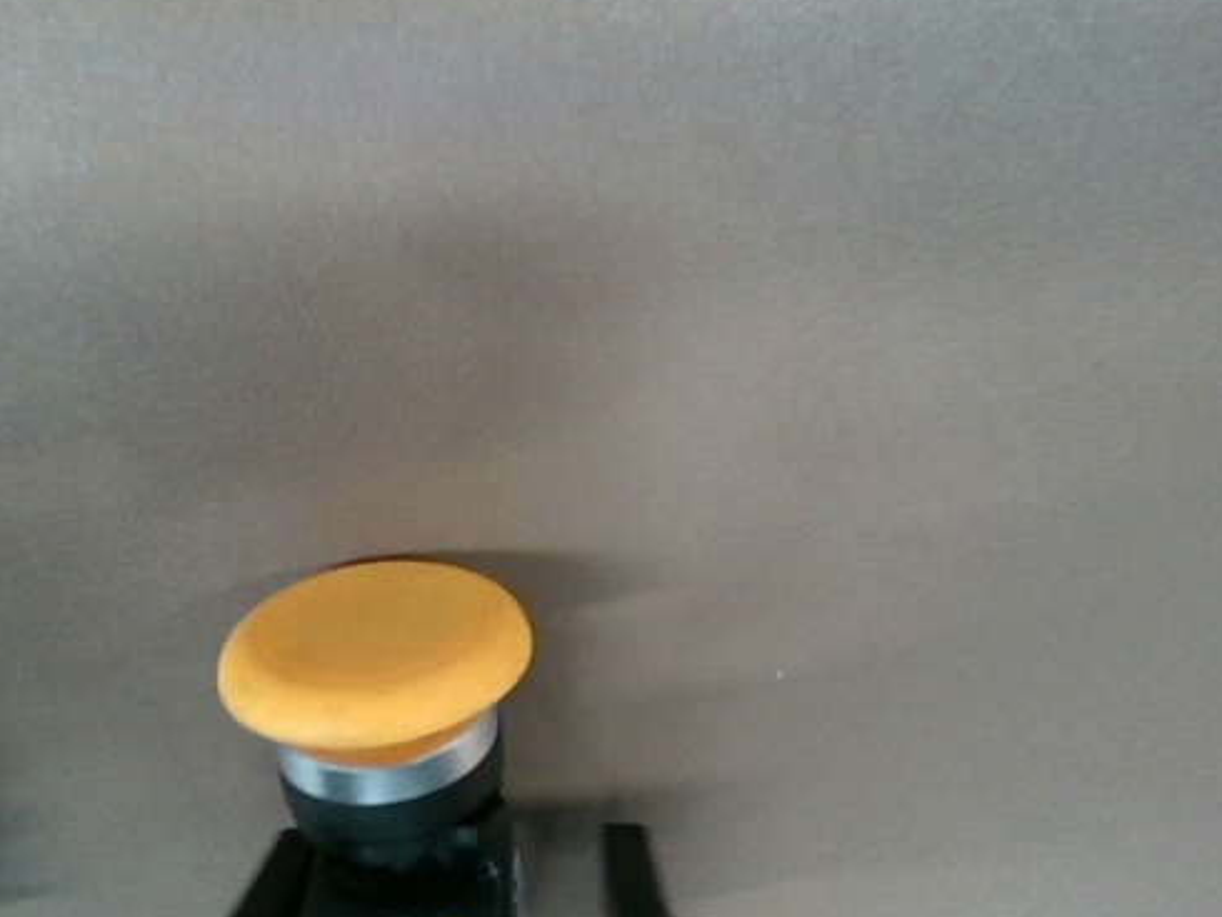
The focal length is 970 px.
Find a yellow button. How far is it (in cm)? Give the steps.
Location: (381, 653)
Opposite edges: (221, 687), (527, 625)
Size in the image = sqrt((527 - 221)**2 + (687 - 625)**2) = 312 px
Real size ~ 3.8 cm
Distance = focal length * real size / size in the image = 970 * 3.8 / 312 = 11.8 cm
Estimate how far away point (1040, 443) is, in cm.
13.3
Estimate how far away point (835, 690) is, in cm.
14.8
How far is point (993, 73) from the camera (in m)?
0.115
